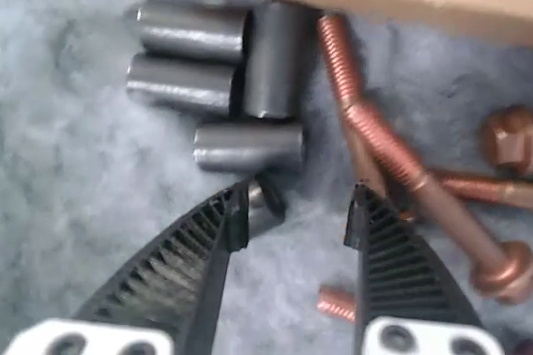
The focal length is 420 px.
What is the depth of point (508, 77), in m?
0.14
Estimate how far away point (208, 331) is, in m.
0.09
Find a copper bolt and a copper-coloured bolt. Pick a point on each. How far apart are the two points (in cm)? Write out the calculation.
Copper bolt: pixel (503, 270), depth: about 12.4 cm
Copper-coloured bolt: pixel (516, 139), depth: about 12.4 cm
Offset in the image plane: about 3.9 cm
Depth offset = 12.4 - 12.4 = 0.0 cm
Distance = sqrt(offset in the image plane^2 + depth offset^2) = sqrt(3.9^2 + 0.0^2) = 3.9 cm
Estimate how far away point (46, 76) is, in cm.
16.4
